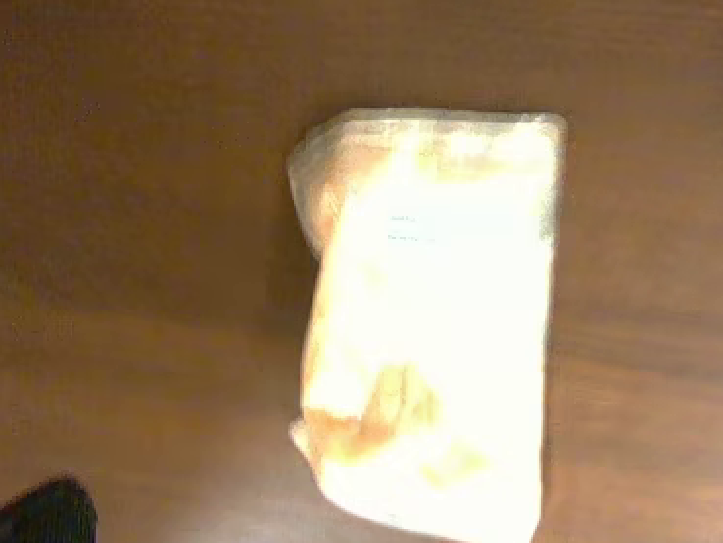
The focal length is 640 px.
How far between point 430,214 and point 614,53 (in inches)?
4.71

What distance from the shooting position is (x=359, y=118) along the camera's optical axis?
33.1 centimetres

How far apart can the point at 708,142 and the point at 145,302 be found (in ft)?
1.02

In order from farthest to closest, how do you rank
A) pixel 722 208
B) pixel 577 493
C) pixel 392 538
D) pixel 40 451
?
pixel 40 451
pixel 392 538
pixel 577 493
pixel 722 208

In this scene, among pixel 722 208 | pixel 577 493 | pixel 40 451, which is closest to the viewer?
pixel 722 208

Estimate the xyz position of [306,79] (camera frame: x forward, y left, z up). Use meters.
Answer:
(0.341, 0.027, 0.100)

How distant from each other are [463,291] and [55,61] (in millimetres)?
258

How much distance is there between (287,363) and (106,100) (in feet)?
0.57

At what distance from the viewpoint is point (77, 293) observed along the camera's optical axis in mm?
386

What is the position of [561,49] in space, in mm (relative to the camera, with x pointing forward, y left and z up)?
(305, -99, 109)

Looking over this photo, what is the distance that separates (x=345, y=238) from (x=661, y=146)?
0.527 ft

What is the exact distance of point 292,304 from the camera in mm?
353

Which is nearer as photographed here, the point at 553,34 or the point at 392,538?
the point at 553,34

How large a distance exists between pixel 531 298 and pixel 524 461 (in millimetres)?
84

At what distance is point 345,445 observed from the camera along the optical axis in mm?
313

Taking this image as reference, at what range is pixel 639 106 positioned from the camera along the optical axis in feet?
0.97

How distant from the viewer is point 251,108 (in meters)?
0.35

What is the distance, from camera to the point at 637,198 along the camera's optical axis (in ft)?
0.99

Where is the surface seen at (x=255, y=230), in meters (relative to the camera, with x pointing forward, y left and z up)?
(0.355, 0.055, 0.022)

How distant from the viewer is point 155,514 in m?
0.39

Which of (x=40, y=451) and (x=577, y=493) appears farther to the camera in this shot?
(x=40, y=451)

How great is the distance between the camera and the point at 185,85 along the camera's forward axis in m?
0.36

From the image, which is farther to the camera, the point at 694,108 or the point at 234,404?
the point at 234,404
